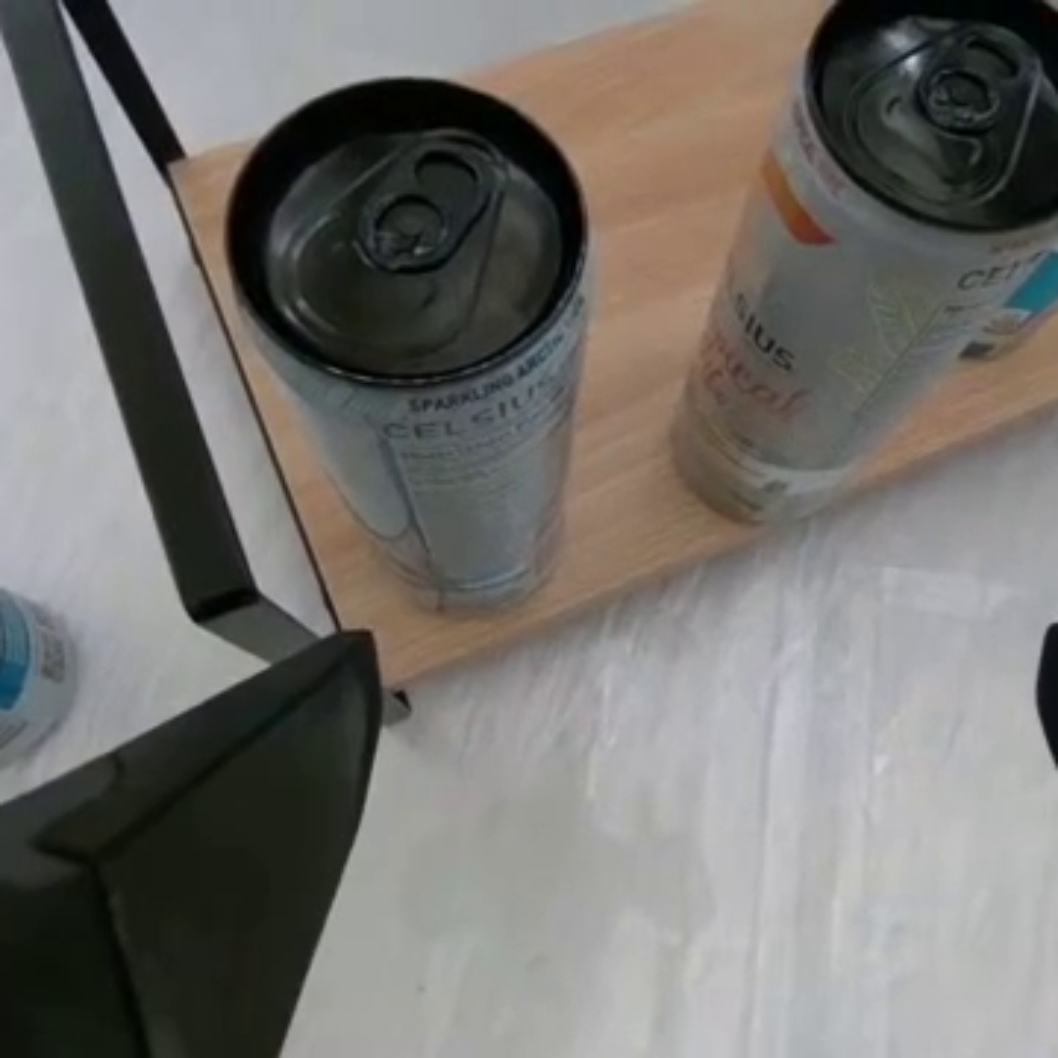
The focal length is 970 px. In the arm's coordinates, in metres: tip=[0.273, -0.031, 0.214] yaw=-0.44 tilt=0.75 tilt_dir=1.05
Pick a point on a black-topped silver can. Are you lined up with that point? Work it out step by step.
Black-topped silver can: at (404, 224)
Spot straight below the gripper: (599, 842)
Offset right in the image ~ -0.043 m
Offset up in the image ~ 0.075 m
Image right, in the arm's axes = (cos(yaw), sin(yaw)) = (cos(-0.44), sin(-0.44)) = (0.905, -0.426)
Image up, in the arm's axes = (-sin(yaw), cos(yaw)) = (0.426, 0.905)
Move = offset right * image right + offset up * image up = -0.043 * (0.905, -0.426) + 0.075 * (0.426, 0.905) = (-0.007, 0.086) m
New position = tip + move = (0.273, -0.031) + (-0.007, 0.086) = (0.266, 0.055) m
Length of the move = sqrt((-0.007)**2 + 0.086**2) = 0.086 m
Lined up (within 0.02 m)? 0.086 >= 0.02, so no
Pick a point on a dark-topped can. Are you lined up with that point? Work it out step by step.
Dark-topped can: at (938, 151)
Spot straight below the gripper: (599, 842)
Offset right in the image ~ 0.044 m
Offset up in the image ~ 0.095 m
Image right, in the arm's axes = (cos(yaw), sin(yaw)) = (cos(-0.44), sin(-0.44)) = (0.905, -0.426)
Image up, in the arm's axes = (-sin(yaw), cos(yaw)) = (0.426, 0.905)
Move = offset right * image right + offset up * image up = 0.044 * (0.905, -0.426) + 0.095 * (0.426, 0.905) = (0.080, 0.067) m
New position = tip + move = (0.273, -0.031) + (0.080, 0.067) = (0.353, 0.036) m
Length of the move = sqrt(0.080**2 + 0.067**2) = 0.104 m
Lined up (within 0.02 m)? 0.104 >= 0.02, so no
